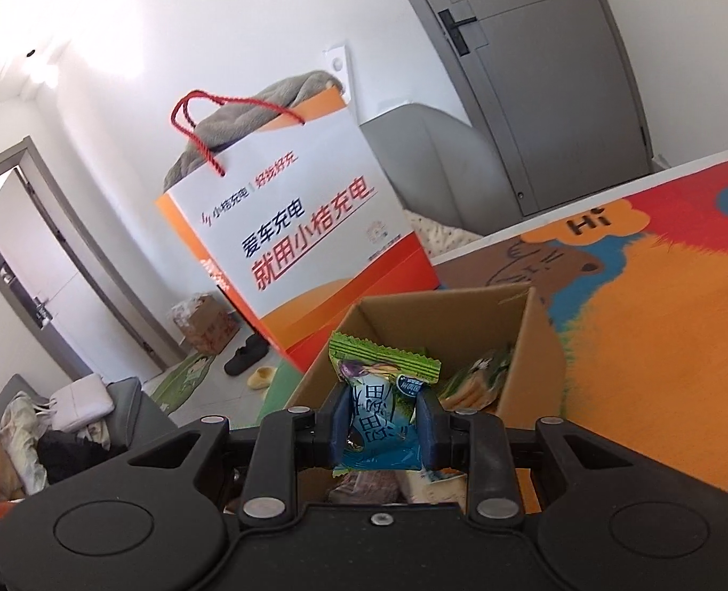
How far is it from the white-and-orange paper bag at (296,245) over to the mat at (664,320)? Answer: 34.9 cm
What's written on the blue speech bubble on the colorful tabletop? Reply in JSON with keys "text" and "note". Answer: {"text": "Hi", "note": "the bubble is orange, not blue"}
Give an estimate of the distance between the green-and-blue packet at (382,410) and the surface at (257,189). Answer: 29.0 cm
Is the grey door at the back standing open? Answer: No, it's closed.
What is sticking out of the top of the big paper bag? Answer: a grey fuzzy cloth
